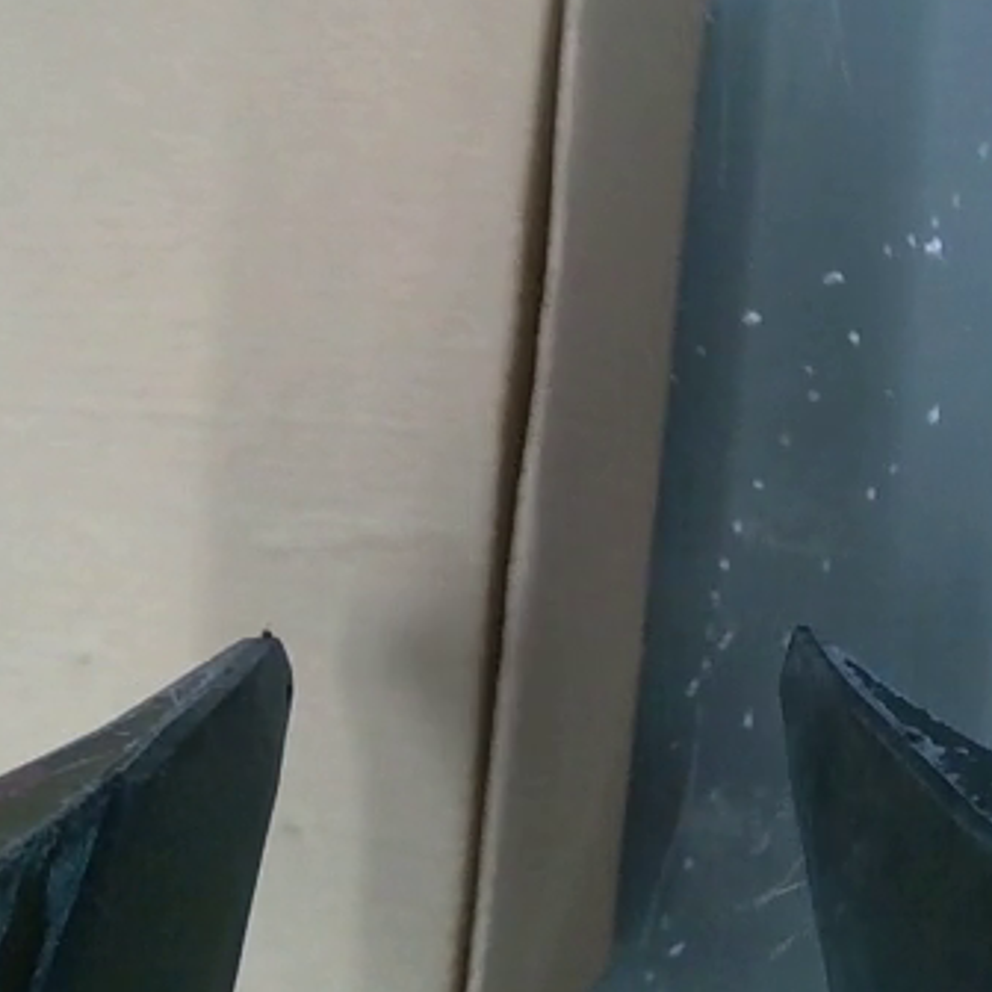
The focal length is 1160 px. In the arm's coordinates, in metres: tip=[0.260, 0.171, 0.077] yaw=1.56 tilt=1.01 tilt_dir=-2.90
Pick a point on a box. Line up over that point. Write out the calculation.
Box: pixel (146, 267)
Spot straight below the gripper: (678, 647)
Error right in the image ≈ -0.068 m
Error up in the image ≈ 0.060 m
Image right, in the arm's axes = (cos(yaw), sin(yaw)) = (cos(1.56), sin(1.56)) = (0.011, 1.000)
Image up, in the arm's axes = (-sin(yaw), cos(yaw)) = (-1.000, 0.011)
Move = error right × image right + error up × image up = -0.068 × (0.011, 1.000) + 0.060 × (-1.000, 0.011) = (-0.061, -0.067) m
Goal = tip + move = (0.260, 0.171) + (-0.061, -0.067) = (0.199, 0.104) m
Distance to move = √((-0.061)² + (-0.067)²) = 0.091 m
Lined up before the move (within 0.02 m)? 0.091 ≥ 0.02, so no
